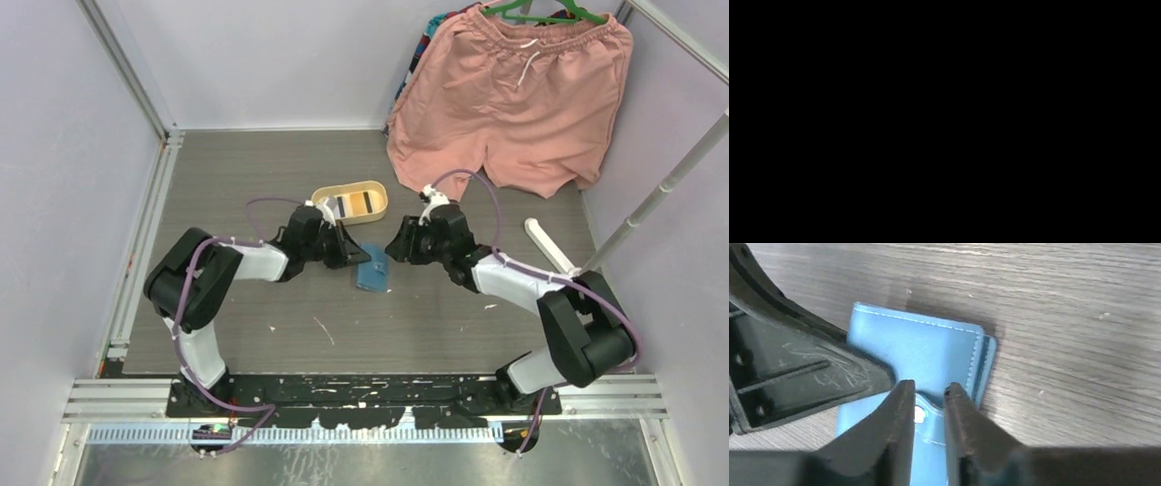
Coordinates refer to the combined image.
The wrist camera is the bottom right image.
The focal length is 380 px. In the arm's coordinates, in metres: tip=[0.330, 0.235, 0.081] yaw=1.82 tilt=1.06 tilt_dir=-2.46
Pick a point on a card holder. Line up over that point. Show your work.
Card holder: pixel (932, 349)
Spot straight below the gripper: (1006, 382)
Offset right in the picture ≈ -0.029 m
Offset up in the picture ≈ 0.018 m
Picture right, in the arm's axes = (cos(yaw), sin(yaw)) = (cos(1.82), sin(1.82)) = (-0.247, 0.969)
Picture up, in the arm's axes = (-sin(yaw), cos(yaw)) = (-0.969, -0.247)
Move = offset right × picture right + offset up × picture up = -0.029 × (-0.247, 0.969) + 0.018 × (-0.969, -0.247) = (-0.010, -0.033) m
New position = tip + move = (0.330, 0.235) + (-0.010, -0.033) = (0.320, 0.202) m
Distance to move = √((-0.010)² + (-0.033)²) = 0.034 m
Already lined up (within 0.02 m)? 0.034 ≥ 0.02, so no
